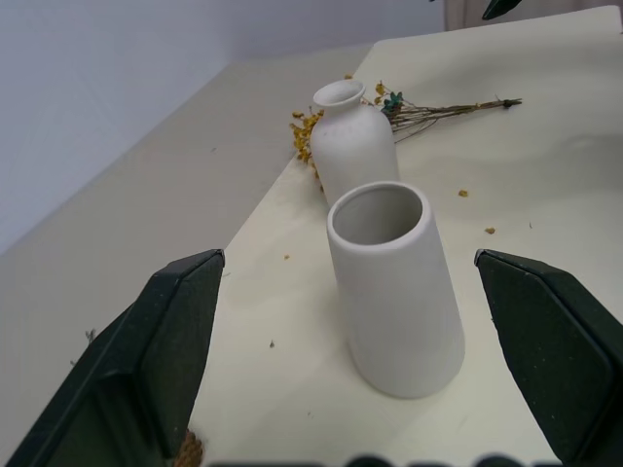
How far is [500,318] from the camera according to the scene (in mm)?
93

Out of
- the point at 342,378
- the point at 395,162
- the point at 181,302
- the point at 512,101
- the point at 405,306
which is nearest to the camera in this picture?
the point at 181,302

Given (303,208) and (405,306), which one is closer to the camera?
(405,306)

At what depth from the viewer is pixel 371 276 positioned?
19.5 cm

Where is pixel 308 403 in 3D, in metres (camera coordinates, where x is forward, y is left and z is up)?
(0.272, 0.002, -0.120)

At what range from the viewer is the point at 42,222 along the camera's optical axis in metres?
0.585

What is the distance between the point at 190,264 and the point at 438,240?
0.486ft

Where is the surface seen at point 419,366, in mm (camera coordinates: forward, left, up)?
(231, -65, -80)

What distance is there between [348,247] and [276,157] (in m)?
0.376

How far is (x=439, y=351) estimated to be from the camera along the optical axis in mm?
231

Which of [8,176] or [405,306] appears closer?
[405,306]

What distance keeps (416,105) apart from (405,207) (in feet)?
1.188

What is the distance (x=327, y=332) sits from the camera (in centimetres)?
30.9

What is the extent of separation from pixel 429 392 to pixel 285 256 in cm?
19.5

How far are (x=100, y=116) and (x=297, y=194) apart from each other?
0.423 meters

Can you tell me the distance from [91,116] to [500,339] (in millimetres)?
724

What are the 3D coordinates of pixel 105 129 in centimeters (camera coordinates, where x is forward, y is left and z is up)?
(66.2, 35.8, 18.4)

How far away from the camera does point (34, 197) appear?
0.572 metres

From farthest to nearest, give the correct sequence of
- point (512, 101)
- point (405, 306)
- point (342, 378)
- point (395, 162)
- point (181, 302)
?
1. point (512, 101)
2. point (395, 162)
3. point (342, 378)
4. point (405, 306)
5. point (181, 302)

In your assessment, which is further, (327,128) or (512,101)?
(512,101)

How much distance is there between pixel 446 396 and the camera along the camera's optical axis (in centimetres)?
24.8

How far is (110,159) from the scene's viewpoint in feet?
2.211

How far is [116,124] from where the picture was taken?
67.9 centimetres
